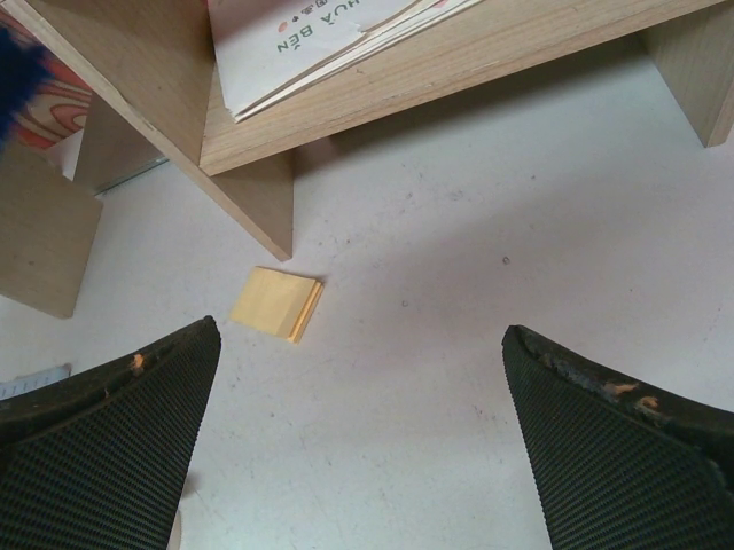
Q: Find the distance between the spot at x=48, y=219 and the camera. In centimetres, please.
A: The camera is 45.7 cm from the spot at x=48, y=219.
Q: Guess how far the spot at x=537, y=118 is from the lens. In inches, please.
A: Estimated at 14.2 in.
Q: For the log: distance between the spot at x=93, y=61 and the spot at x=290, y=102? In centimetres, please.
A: Best guess: 10.5 cm.
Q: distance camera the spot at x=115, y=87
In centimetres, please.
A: About 23.3 cm.
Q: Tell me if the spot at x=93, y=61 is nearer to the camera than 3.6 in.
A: No.
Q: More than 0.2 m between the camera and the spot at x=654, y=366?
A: Yes.
